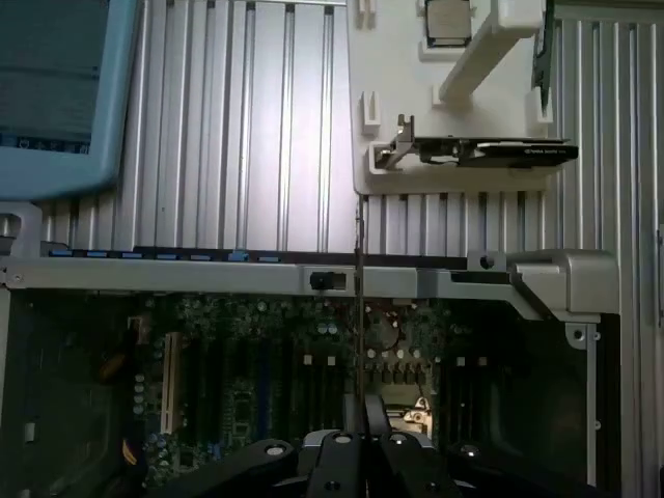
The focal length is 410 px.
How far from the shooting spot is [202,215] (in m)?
0.389

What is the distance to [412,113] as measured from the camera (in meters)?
0.401

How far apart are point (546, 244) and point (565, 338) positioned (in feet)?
0.653

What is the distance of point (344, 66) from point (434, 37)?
3.58 inches

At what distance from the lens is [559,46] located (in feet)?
1.389

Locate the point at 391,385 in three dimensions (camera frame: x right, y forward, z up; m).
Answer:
(0.056, 0.375, -0.121)

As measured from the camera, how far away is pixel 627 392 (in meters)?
0.402

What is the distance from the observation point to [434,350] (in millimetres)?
379

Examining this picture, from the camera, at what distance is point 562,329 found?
0.237 m

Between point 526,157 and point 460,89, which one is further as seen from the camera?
point 460,89

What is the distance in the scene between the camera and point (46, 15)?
36.9cm

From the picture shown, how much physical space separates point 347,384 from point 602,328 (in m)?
0.213

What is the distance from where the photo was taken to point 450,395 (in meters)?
0.376

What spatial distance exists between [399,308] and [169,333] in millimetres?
208

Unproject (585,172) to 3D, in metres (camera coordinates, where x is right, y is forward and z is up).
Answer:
(0.261, 0.415, 0.083)

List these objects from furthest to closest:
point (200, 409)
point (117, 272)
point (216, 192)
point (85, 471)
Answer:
1. point (216, 192)
2. point (200, 409)
3. point (85, 471)
4. point (117, 272)

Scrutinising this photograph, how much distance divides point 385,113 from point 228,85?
0.157 metres

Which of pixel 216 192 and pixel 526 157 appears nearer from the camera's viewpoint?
pixel 526 157

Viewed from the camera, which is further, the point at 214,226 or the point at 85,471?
the point at 214,226

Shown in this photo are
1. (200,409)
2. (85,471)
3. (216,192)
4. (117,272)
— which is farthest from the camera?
(216,192)

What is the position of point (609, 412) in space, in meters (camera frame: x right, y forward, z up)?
(0.158, 0.229, -0.090)

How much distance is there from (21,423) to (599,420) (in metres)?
0.332

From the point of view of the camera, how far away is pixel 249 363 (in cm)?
37.0
